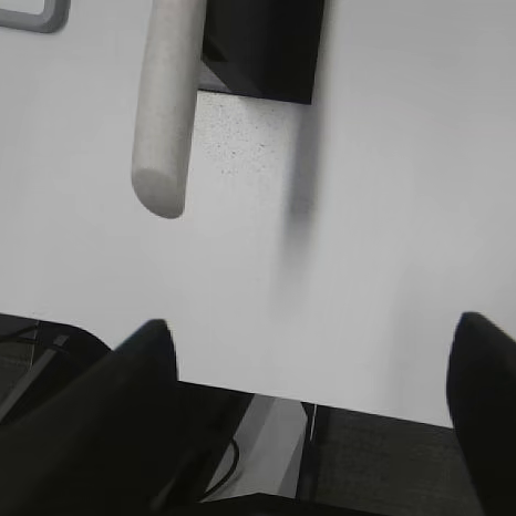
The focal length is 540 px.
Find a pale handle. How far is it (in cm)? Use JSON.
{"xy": [166, 105], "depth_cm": 19.5}
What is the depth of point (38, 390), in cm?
74.0
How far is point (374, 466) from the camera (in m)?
1.127
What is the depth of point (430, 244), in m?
0.338
